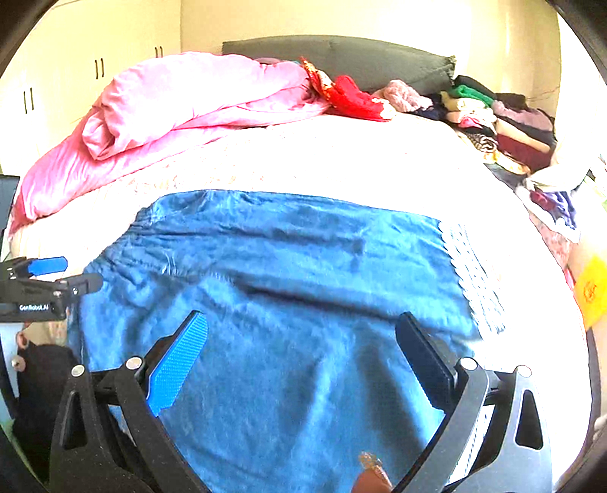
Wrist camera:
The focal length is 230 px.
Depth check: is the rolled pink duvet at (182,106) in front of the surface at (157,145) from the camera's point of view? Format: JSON {"value": true}
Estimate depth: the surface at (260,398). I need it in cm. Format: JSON {"value_cm": 15.0}
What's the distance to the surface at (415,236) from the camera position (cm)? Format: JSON {"value_cm": 28.6}
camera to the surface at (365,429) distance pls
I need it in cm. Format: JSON {"value_cm": 13.0}
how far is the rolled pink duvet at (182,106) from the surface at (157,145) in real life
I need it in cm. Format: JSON {"value_cm": 14.2}
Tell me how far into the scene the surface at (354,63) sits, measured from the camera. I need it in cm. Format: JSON {"value_cm": 140.9}
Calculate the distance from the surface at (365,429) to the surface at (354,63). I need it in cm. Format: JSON {"value_cm": 212.1}
